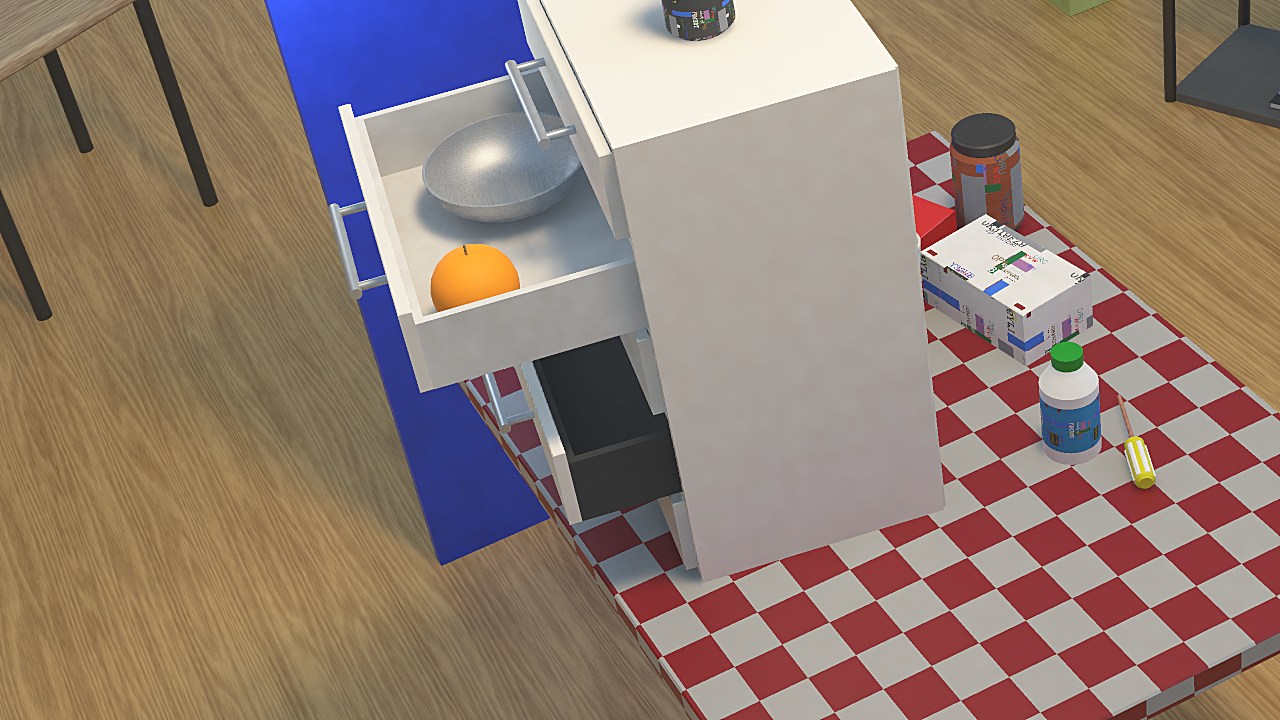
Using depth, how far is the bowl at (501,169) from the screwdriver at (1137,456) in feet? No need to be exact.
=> 2 ft
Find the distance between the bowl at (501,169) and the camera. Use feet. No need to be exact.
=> 7 ft
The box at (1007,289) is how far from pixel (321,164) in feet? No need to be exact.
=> 3 ft
